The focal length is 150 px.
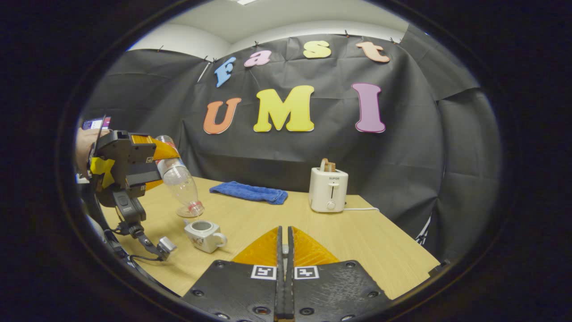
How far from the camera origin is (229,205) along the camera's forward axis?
483 millimetres

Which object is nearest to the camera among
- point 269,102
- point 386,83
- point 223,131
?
point 386,83

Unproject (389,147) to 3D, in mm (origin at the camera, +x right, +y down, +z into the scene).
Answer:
(480, -89, 536)

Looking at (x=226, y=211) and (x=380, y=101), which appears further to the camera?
(x=380, y=101)

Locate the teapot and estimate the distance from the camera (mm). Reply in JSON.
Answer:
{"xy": [203, 233], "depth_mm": 192}

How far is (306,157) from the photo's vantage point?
0.70 meters

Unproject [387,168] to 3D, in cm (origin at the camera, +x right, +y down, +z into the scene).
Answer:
(47.9, 2.3, 55.7)

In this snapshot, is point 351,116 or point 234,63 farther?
point 234,63

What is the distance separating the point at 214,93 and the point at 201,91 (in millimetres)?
171

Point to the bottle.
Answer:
(178, 181)

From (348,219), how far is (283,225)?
216mm

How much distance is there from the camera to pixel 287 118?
2.376 feet

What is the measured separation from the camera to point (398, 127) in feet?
1.63

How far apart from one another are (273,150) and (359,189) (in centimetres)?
51.2

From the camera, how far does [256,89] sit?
784mm

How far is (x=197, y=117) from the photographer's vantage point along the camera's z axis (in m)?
0.89

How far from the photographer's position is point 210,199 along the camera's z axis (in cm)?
51.1

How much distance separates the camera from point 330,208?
1.508ft

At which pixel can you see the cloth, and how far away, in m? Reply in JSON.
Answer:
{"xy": [249, 192], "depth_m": 0.629}

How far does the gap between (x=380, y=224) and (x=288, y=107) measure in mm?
740
